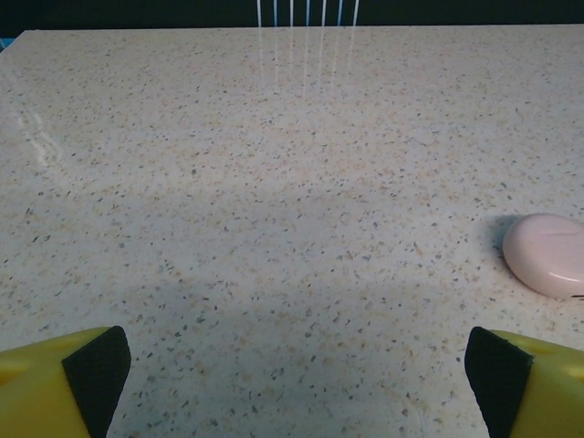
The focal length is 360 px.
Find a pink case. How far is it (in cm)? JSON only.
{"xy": [548, 255], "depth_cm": 17.8}
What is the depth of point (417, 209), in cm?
22.4
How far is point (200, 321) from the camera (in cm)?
17.5
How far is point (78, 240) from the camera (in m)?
0.206
